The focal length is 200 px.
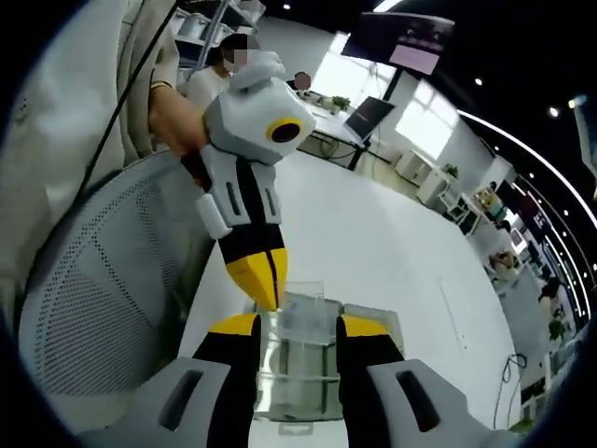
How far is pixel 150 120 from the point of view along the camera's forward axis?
0.137 m

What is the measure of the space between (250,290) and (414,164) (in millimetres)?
4790

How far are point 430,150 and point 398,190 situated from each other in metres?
2.236

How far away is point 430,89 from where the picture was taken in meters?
3.123

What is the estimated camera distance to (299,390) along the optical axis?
0.605ft

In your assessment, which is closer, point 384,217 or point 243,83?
point 243,83

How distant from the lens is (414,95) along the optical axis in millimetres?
3347

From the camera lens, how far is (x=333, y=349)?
23.3 centimetres

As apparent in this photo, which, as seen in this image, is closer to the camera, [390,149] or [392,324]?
[392,324]

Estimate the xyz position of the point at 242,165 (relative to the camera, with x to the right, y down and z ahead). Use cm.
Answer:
(-4.8, -5.4, 15.9)

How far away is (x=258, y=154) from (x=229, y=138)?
0.037 metres

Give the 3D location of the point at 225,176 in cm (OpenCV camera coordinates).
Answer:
(-5.3, -3.7, 13.1)

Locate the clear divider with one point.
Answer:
(303, 322)

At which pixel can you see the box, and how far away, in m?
[298, 397], 0.177 m

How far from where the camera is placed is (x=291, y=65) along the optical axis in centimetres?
330.6

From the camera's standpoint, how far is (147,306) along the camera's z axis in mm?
175

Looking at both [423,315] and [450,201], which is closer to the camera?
[423,315]

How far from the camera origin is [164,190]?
0.211 meters

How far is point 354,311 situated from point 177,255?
27.6cm
